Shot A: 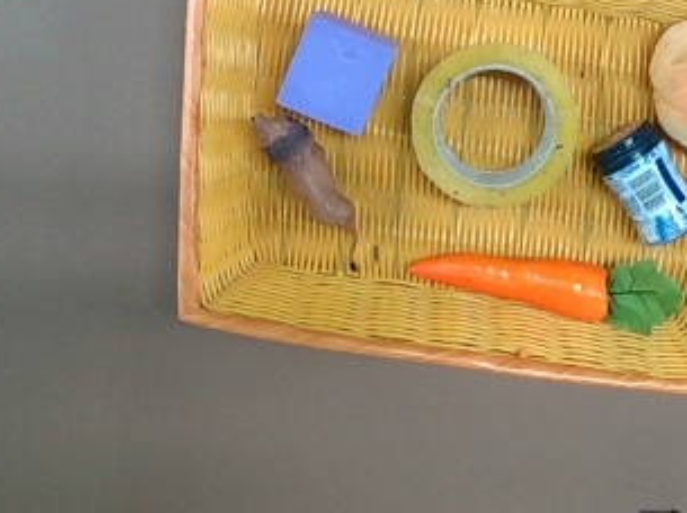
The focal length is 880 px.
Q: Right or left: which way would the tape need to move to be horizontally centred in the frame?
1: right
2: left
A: 2
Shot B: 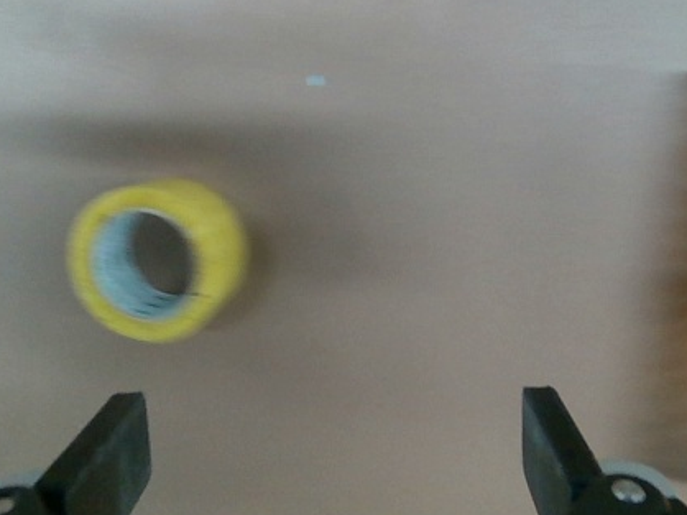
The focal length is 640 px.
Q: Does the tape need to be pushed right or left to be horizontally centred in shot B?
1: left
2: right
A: 2
